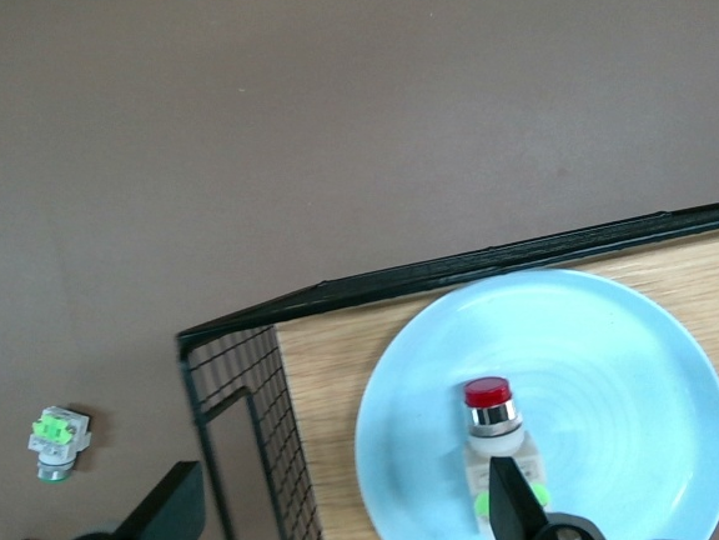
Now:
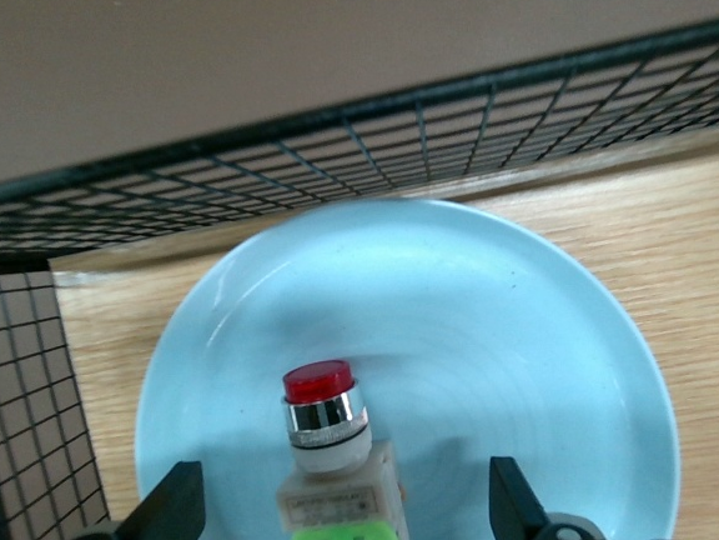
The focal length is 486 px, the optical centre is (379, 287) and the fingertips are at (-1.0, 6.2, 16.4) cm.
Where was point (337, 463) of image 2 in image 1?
[504, 447]
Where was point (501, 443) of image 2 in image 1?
[605, 431]
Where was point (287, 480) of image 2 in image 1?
[473, 458]
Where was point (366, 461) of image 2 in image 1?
[521, 446]
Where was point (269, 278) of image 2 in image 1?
[442, 322]
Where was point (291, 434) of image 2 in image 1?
[472, 427]
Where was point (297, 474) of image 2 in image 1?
[479, 454]
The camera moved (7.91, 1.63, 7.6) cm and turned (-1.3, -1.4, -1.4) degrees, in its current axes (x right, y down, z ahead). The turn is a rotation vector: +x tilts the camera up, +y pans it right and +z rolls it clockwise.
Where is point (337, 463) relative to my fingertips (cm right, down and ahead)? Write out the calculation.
Same point in image 1: (504, 447)
Lens distortion: small
Without the rotation = (504, 447) rotated by (1.3, 1.4, 1.4) degrees = (512, 439)
Parallax in x = 512 - 337 = 175 px
Pixels from centre = 512 - 379 = 133 px
Depth = (focal length · move right - pixels from centre · move ahead) / parallax = (486 · 7.91 - 133 · 7.6) / 175 = (3844.26 - 1010.8) / 175 = 2833.46 / 175 = 16.2 cm
Right of the camera = (x - centre x) · depth / focal length = (337 - 379) · 16.2 / 486 = -1.4 cm
Down from the camera = (y - centre y) · depth / focal length = (463 - 287) · 16.2 / 486 = 5.9 cm
Offset = (right, down, depth) - fingertips = (-1.4, 5.9, 16.2) - (-1.0, 6.2, 16.4) = (-0.4, -0.3, -0.2) cm
If I closed now, would that point be between the fingertips? yes
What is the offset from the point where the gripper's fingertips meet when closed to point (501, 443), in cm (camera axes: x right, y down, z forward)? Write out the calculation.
Same point in image 1: (605, 431)
Lens distortion: small
Without the rotation = (605, 431) rotated by (1.3, 1.4, 1.4) degrees = (615, 426)
Parallax in x = 615 - 501 = 114 px
Pixels from centre = 615 - 379 = 236 px
Depth = (focal length · move right - pixels from centre · move ahead) / parallax = (486 · 7.91 - 236 · 7.6) / 114 = (3844.26 - 1793.6) / 114 = 2050.66 / 114 = 18.0 cm
Right of the camera = (x - centre x) · depth / focal length = (501 - 379) · 18.0 / 486 = 4.5 cm
Down from the camera = (y - centre y) · depth / focal length = (443 - 287) · 18.0 / 486 = 5.8 cm
Offset = (right, down, depth) - fingertips = (4.5, 5.8, 18.0) - (-1.0, 6.2, 16.4) = (5.5, -0.4, 1.6) cm
If I closed now, would that point be between the fingertips? no
